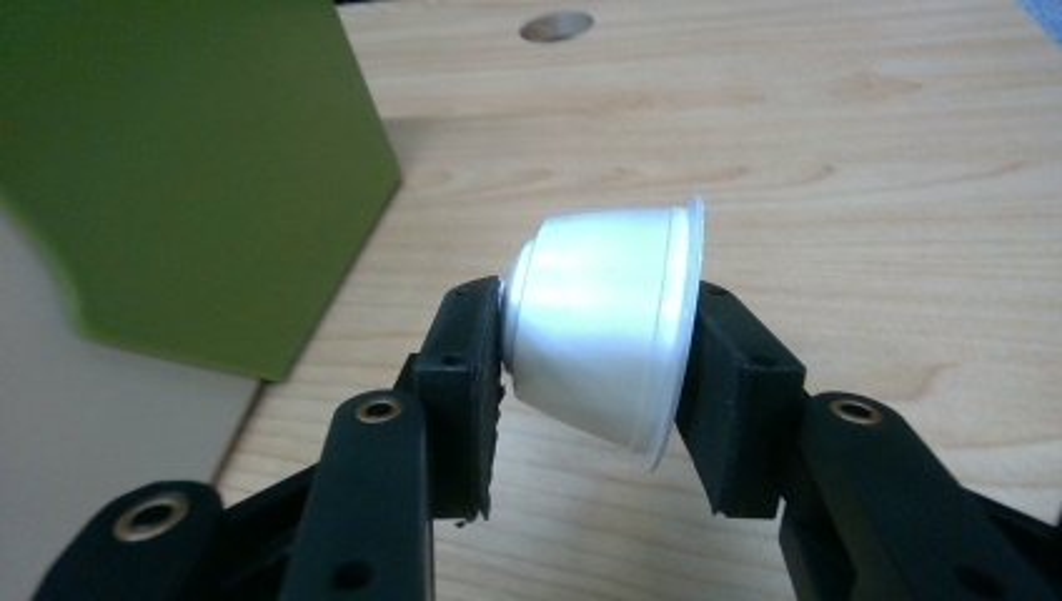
What's the minimum gripper opening that fits around the white cup at (x=599, y=294)? Answer in meters. Format: JSON
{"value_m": 0.03}
